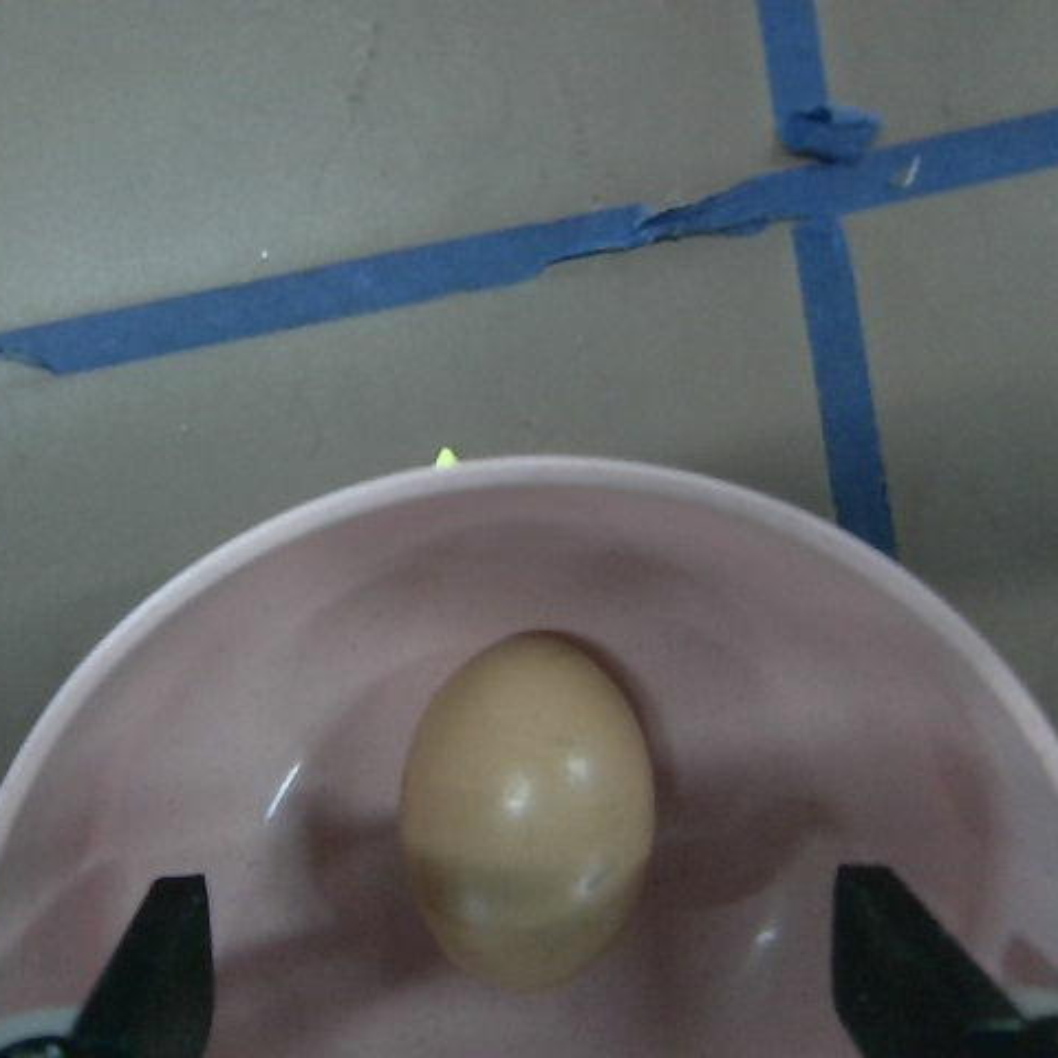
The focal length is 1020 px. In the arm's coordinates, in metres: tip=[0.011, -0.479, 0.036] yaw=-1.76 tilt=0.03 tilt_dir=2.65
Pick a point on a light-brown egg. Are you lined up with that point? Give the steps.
Light-brown egg: pixel (530, 783)
Where the gripper would land: (513, 887)
Gap right in the image ≈ 0.003 m
Gap up in the image ≈ 0.016 m
Image right, in the arm's axes = (cos(yaw), sin(yaw)) = (cos(-1.76), sin(-1.76)) = (-0.188, -0.982)
Image up, in the arm's axes = (-sin(yaw), cos(yaw)) = (0.982, -0.188)
Move = gap right * image right + gap up * image up = 0.003 * (-0.188, -0.982) + 0.016 * (0.982, -0.188) = (0.015, -0.006) m
New position = tip + move = (0.011, -0.479) + (0.015, -0.006) = (0.026, -0.485) m
Distance to move = sqrt(0.015^2 + (-0.006)^2) = 0.016 m
Lined up (within 0.02 m)? 0.016 < 0.02, so yes
